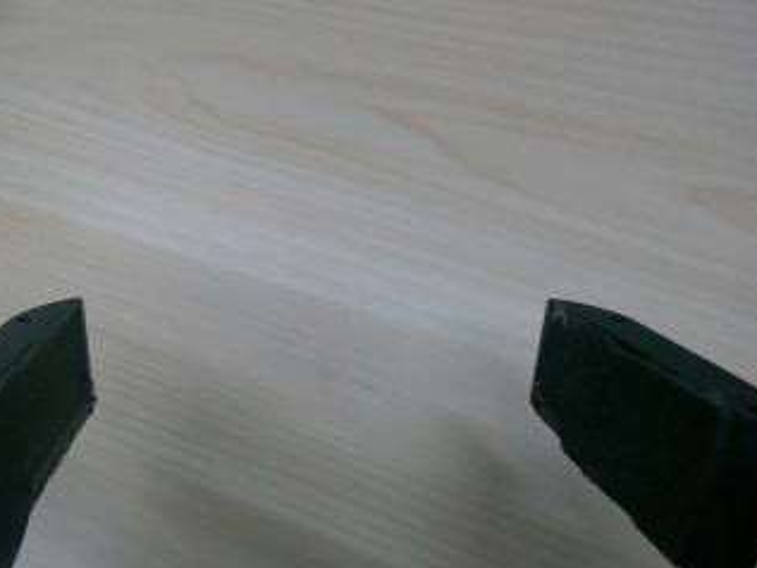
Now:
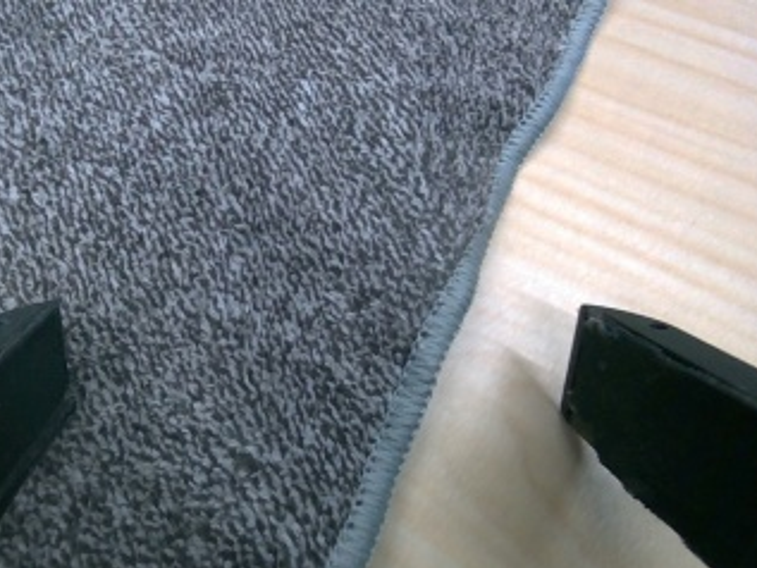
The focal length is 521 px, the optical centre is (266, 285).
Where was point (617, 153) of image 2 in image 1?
out of view
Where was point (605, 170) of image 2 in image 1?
out of view
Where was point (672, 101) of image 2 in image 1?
out of view
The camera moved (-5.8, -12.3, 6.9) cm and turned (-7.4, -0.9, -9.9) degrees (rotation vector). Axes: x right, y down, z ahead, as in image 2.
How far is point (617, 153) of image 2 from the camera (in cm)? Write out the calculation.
Match in image 1: out of view, so can't triangulate
Depth by eye: about 12.0 cm
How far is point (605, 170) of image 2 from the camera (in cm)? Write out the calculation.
Match in image 1: out of view, so can't triangulate
Depth by eye: about 11.8 cm
